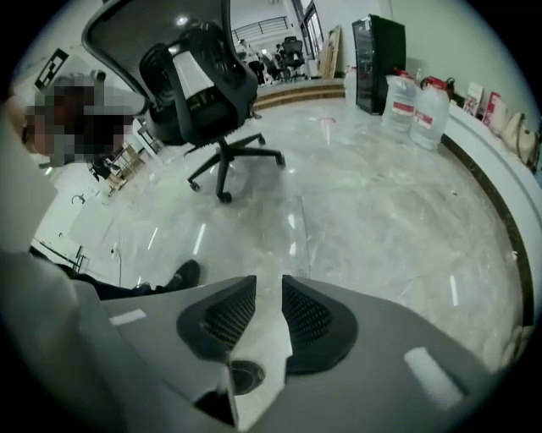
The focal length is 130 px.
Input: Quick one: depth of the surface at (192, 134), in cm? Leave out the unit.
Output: 36.9
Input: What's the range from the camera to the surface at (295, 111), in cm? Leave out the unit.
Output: 136.4
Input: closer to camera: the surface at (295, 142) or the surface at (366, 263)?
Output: surface at (366, 263)
